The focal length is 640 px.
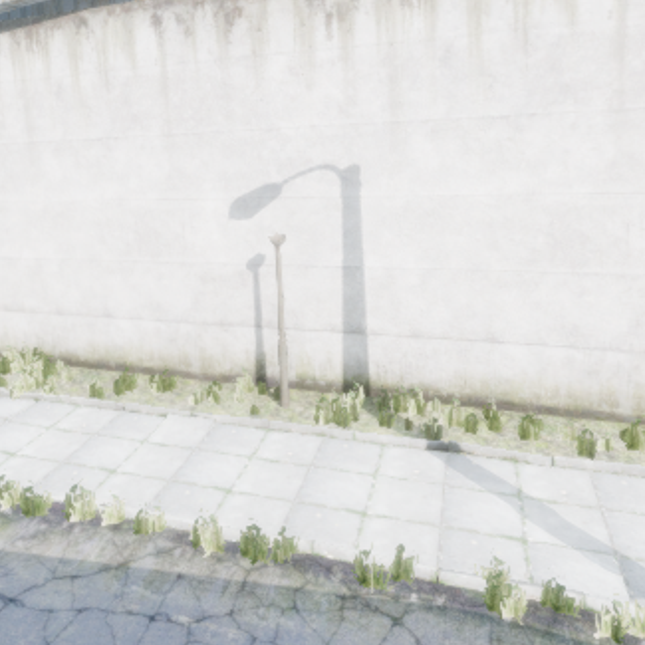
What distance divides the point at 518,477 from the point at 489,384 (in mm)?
2351

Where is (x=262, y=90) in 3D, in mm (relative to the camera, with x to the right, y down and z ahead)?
(-1138, -4465, 11661)

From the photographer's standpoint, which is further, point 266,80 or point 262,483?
point 266,80

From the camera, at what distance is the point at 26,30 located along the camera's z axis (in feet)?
40.3

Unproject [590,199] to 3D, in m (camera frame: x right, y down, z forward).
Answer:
(4.34, -2.12, 11.16)

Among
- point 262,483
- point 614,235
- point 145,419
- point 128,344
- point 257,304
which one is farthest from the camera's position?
point 128,344

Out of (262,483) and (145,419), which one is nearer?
(262,483)

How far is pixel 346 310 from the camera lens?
41.6 ft

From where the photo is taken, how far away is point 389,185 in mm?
11747

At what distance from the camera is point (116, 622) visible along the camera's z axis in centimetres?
740

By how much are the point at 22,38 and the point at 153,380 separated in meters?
8.07

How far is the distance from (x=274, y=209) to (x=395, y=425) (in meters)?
4.55

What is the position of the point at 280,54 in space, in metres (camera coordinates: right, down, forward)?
(-0.77, -5.05, 11.39)

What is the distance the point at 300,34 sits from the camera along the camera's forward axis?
11200mm

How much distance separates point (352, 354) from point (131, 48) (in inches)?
300

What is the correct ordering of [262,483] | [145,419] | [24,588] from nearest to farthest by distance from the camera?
[24,588], [262,483], [145,419]

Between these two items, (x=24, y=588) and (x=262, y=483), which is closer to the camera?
(x=24, y=588)

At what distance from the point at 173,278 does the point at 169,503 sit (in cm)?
524

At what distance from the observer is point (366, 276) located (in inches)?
488

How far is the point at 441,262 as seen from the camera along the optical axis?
12.0 meters

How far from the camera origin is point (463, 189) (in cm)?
1152

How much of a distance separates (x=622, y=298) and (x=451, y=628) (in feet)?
21.3

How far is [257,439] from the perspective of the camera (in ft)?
37.5
